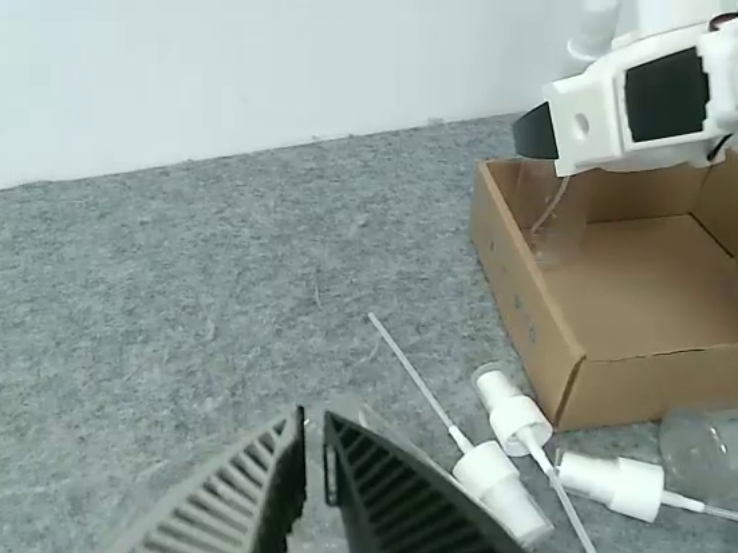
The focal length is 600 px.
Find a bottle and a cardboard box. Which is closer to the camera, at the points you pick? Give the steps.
Bottle: pixel (722, 454), depth ≈ 26.2 cm
Cardboard box: pixel (671, 311), depth ≈ 36.3 cm
Compare the depths: 26.2 < 36.3
Answer: bottle
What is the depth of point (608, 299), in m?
0.37
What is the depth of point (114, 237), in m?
0.40
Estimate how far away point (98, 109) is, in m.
0.44
